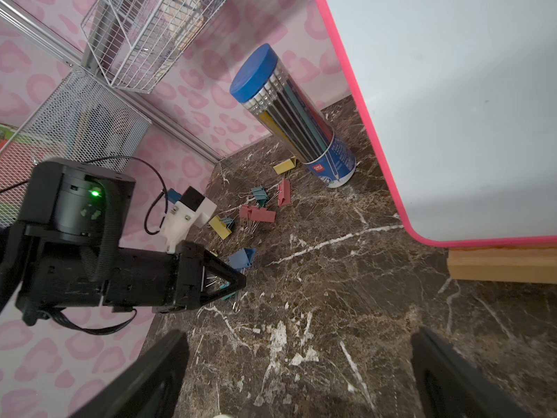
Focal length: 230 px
Q: Could you work out how far sideways the hand must move to line up with the stray yellow binder clip @ <285, 166>?
A: About 2.6 cm left.
Q: How far is the stray yellow binder clip @ <285, 166> in front of your fingers, counting only the gripper's forward direction?
A: Something like 42.3 cm.
